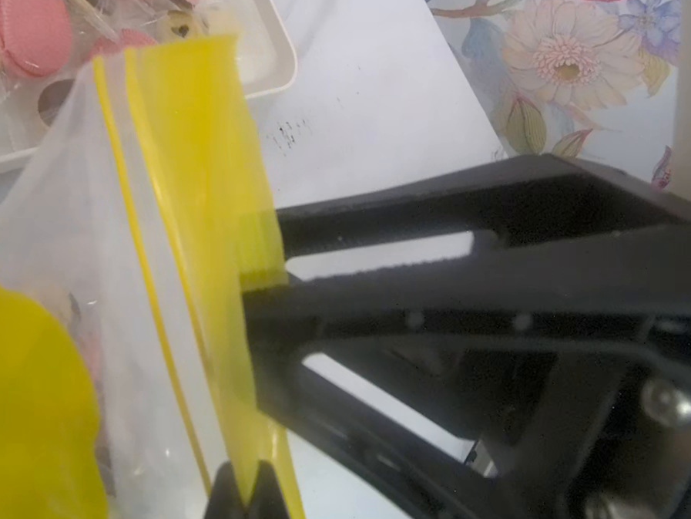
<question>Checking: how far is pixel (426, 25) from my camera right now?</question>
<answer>544 millimetres</answer>
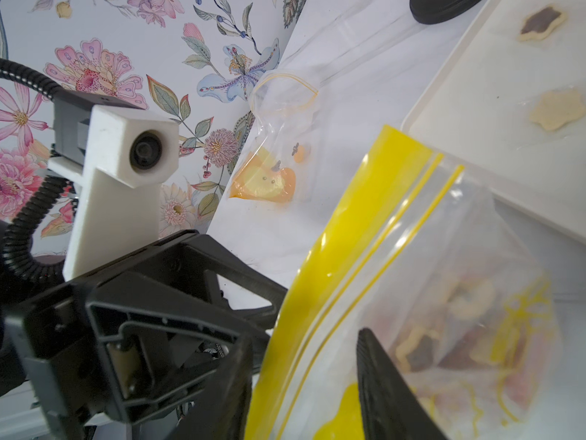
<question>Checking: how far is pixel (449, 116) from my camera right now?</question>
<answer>247 millimetres</answer>
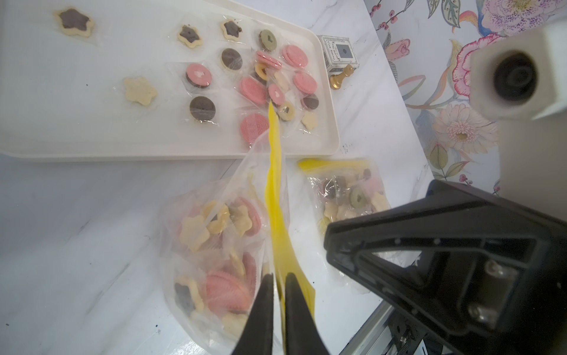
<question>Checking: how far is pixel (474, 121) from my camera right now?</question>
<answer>489 millimetres</answer>
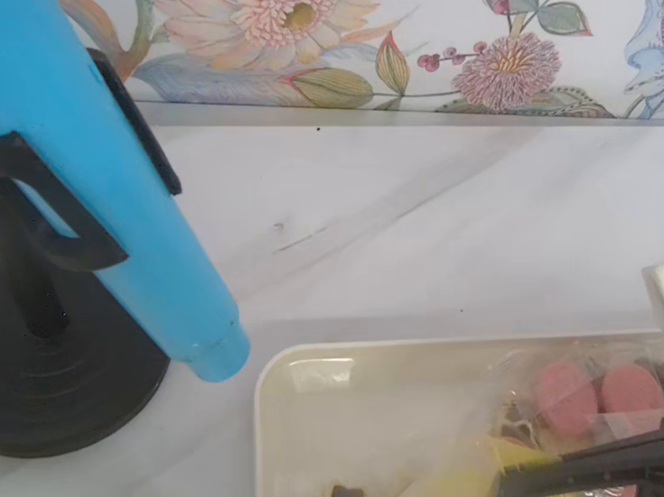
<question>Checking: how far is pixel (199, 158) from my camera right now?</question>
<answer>417 millimetres</answer>
